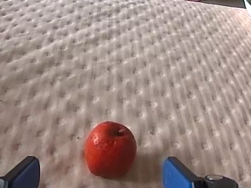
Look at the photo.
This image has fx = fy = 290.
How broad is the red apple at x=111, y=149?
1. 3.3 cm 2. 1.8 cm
1. 3.3 cm
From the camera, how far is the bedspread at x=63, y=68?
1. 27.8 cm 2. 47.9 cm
1. 27.8 cm
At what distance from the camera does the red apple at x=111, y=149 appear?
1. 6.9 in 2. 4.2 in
1. 6.9 in
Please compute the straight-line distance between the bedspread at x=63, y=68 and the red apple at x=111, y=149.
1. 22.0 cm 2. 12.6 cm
2. 12.6 cm
